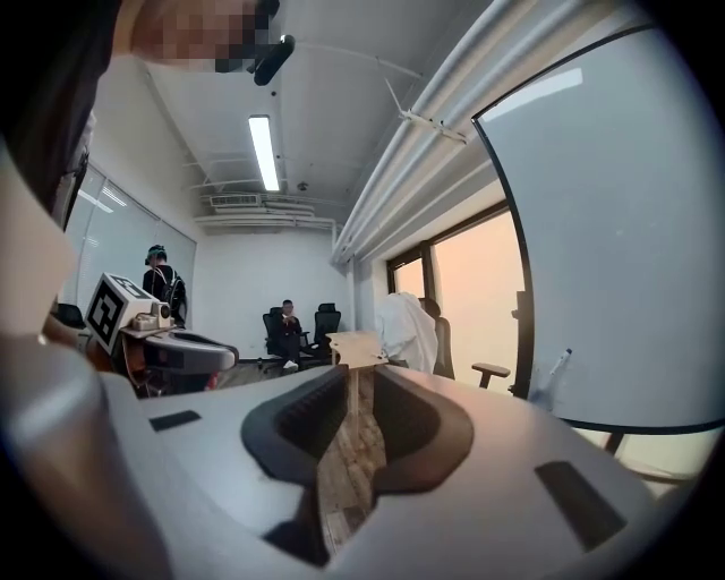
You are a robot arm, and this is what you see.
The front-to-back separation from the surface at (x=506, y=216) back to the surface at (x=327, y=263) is 2.51 metres.
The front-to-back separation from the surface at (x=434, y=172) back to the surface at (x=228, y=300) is 1.65 metres.
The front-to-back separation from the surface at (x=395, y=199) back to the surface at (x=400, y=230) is 0.51 metres.
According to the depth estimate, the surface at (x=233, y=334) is 2.67 metres from the camera.
